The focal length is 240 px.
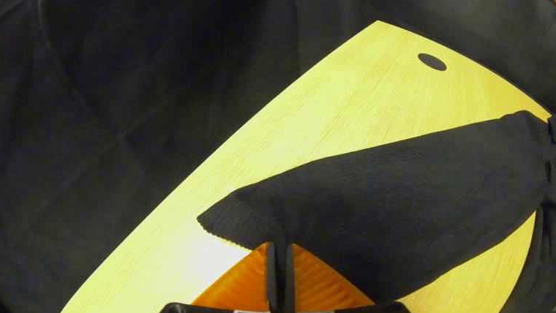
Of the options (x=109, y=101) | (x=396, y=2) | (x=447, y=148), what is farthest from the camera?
(x=396, y=2)

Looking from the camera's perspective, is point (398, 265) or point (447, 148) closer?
point (398, 265)

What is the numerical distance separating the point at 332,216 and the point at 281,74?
64.2cm

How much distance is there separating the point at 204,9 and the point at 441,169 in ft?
1.613

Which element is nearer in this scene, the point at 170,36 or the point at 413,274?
the point at 413,274

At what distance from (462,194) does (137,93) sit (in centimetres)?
51.0

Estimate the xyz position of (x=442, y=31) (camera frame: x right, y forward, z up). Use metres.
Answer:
(0.412, 0.388, 0.353)

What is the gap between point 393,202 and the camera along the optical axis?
0.161 meters

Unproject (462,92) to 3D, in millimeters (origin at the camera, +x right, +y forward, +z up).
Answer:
(278, 255, 107)

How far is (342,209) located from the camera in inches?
6.33

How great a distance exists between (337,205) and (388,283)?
0.077 metres

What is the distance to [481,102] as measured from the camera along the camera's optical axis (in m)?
0.245

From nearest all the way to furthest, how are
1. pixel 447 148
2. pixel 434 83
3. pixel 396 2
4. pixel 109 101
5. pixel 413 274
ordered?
pixel 413 274 → pixel 447 148 → pixel 434 83 → pixel 109 101 → pixel 396 2

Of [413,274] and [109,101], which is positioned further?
[109,101]

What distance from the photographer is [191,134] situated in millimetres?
547

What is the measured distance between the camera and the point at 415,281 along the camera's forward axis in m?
0.122

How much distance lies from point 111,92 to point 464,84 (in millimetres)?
599

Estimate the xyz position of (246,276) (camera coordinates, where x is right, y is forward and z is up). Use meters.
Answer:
(-0.015, 0.096, -0.065)

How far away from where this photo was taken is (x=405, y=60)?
0.971 feet

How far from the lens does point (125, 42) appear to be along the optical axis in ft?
0.913

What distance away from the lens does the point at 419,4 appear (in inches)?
14.51

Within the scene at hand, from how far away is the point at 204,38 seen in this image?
1.352 feet

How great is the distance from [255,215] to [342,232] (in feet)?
0.208
